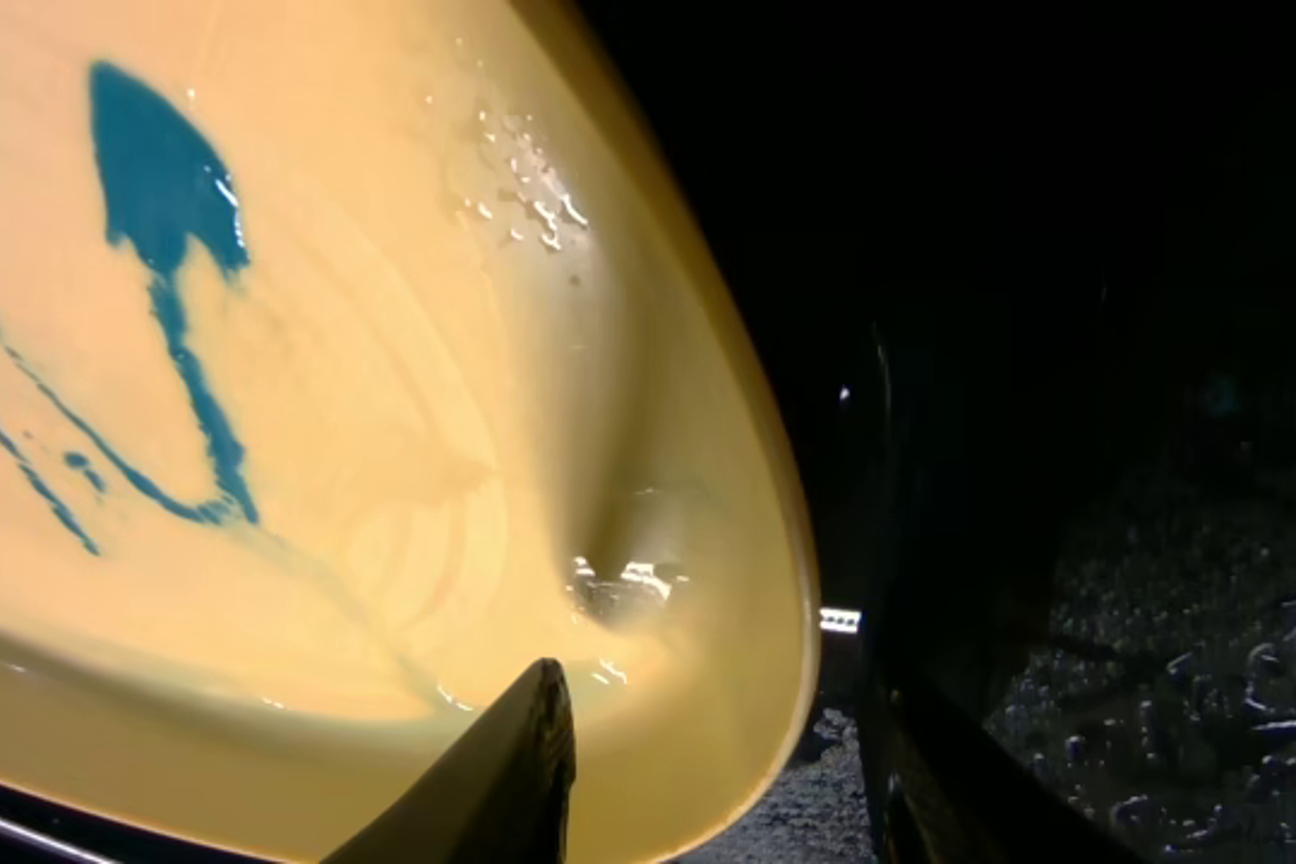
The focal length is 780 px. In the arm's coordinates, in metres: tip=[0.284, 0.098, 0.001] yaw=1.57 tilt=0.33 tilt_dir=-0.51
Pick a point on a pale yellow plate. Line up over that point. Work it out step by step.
Pale yellow plate: pixel (236, 625)
Going straight down, the gripper lands at: (706, 654)
Gap right in the picture: about -0.081 m
Gap up in the picture: about -0.023 m (measured parallel to the ground, though from here the point appears above the landing spot)
Picture right, in the arm's axes = (cos(yaw), sin(yaw)) = (cos(1.57), sin(1.57)) = (0.001, 1.000)
Picture up, in the arm's axes = (-sin(yaw), cos(yaw)) = (-1.000, 0.001)
Move = gap right * picture right + gap up * picture up = -0.081 * (0.001, 1.000) + (-0.023) * (-1.000, 0.001) = (0.023, -0.081) m
New position = tip + move = (0.284, 0.098) + (0.023, -0.081) = (0.307, 0.017) m
Length of the move = sqrt(0.023^2 + (-0.081)^2) = 0.084 m
Lined up to begin with (within 0.02 m)? 0.084 >= 0.02, so no
